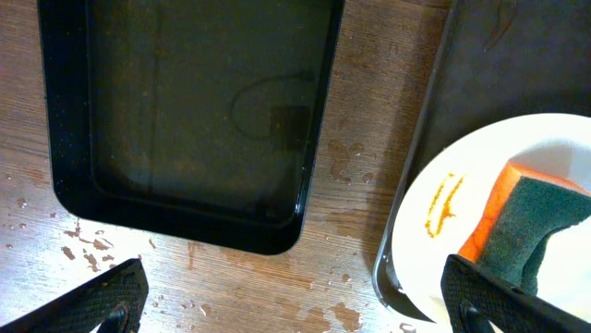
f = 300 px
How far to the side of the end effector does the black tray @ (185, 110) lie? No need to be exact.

It's 9 centimeters to the left.

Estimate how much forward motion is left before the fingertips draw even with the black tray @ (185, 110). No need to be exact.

Roughly 16 centimeters.

